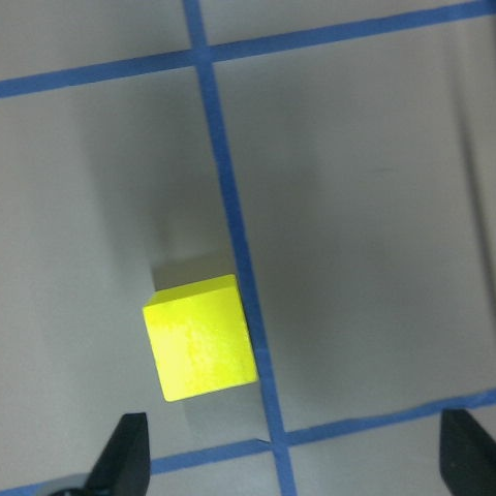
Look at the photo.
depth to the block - 25 cm.
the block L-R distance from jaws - Left by 4 cm.
